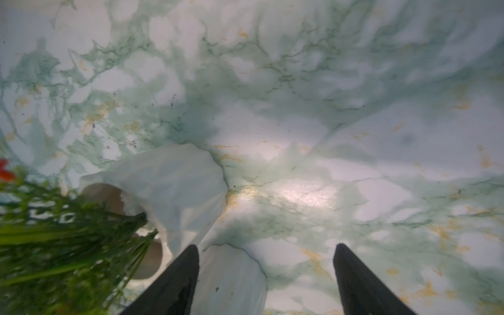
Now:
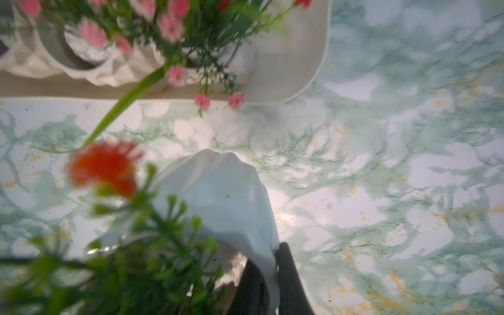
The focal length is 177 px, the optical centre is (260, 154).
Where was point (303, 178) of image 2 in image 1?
[352, 88]
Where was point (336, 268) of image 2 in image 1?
[417, 251]
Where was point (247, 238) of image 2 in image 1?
moved
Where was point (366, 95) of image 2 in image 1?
out of view
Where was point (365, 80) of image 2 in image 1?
out of view
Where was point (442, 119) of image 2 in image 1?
out of view
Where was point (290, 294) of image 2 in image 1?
on the gripper
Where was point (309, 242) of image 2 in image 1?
[367, 205]
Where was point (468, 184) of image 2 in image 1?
out of view
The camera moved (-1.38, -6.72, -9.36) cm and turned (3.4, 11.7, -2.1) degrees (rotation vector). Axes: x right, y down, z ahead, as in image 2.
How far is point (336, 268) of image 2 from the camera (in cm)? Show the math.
Match in image 1: (417, 251)
Lens distortion: small, but non-square pixels can throw off triangulation
Depth by eye ≈ 26.3 cm
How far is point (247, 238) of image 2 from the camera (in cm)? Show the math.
Match in image 1: it moved, so can't triangulate
Depth by eye ≈ 8.0 cm
